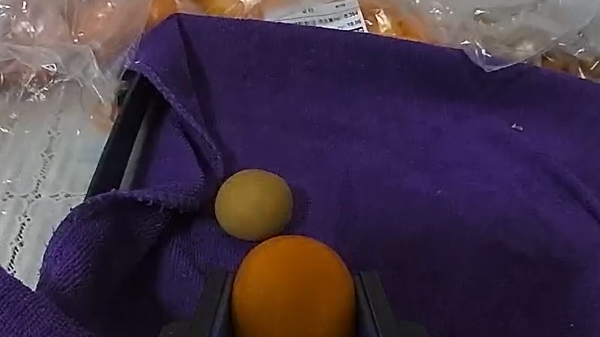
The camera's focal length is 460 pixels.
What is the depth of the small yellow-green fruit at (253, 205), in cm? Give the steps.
True span ≈ 2.7 cm
Edge pixels: (215, 205), (292, 205)
Span in pixels = 292 - 215 = 77 px
Distance from the camera = focal length * true span / span in pixels = 460 * 2.7 / 77 = 16.1 cm
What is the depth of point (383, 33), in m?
0.252
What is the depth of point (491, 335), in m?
0.152
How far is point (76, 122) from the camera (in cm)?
20.8
